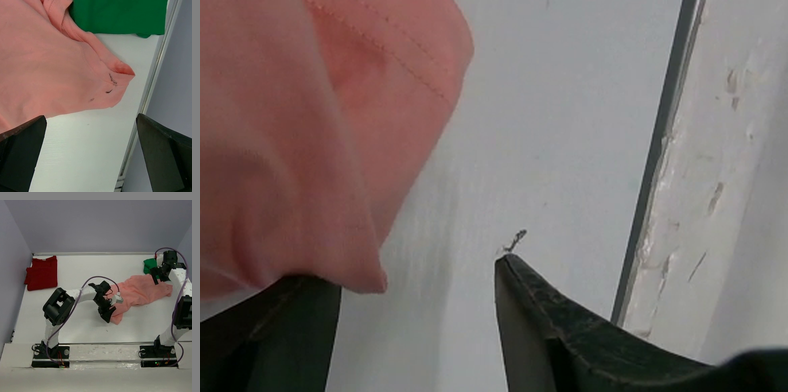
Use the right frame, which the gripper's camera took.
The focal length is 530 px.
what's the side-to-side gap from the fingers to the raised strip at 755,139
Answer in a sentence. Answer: The off-center distance of the raised strip at 755,139 from the gripper centerline is 17.0 centimeters to the right.
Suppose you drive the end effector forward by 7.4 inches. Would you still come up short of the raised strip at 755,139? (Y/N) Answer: N
